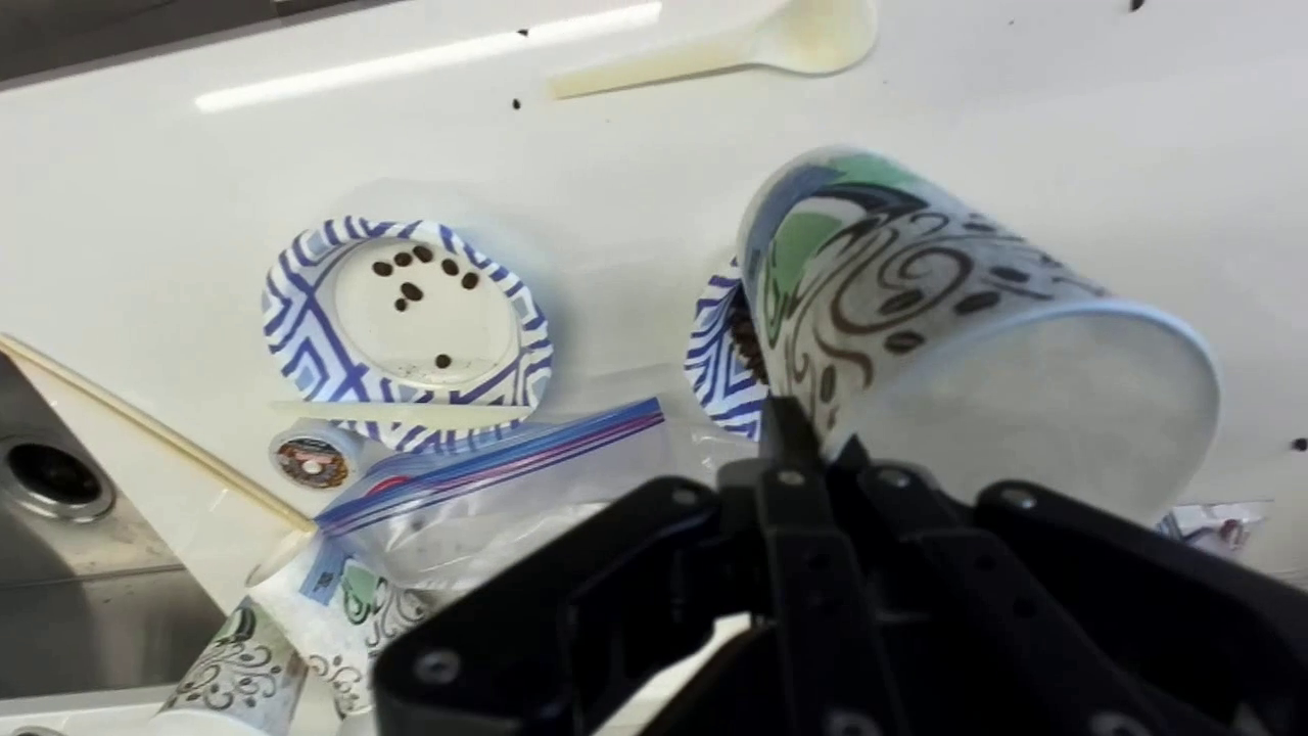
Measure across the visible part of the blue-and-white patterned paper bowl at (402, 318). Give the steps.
Actual size ≈ 14.4 cm
Edges: (263, 307), (542, 314)
Apparent size = √((542 - 263)² + (314 - 307)²) = 279 px
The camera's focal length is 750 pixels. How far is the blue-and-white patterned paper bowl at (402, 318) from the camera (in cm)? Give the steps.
Depth = focal length × actual size / apparent size = 750 × 14.4 / 279 = 38.7 cm
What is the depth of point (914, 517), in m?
0.115
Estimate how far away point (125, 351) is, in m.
0.449
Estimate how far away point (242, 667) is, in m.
0.501
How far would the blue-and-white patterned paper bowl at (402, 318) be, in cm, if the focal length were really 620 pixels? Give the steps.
Depth = focal length × actual size / apparent size = 620 × 14.4 / 279 = 32.0 cm
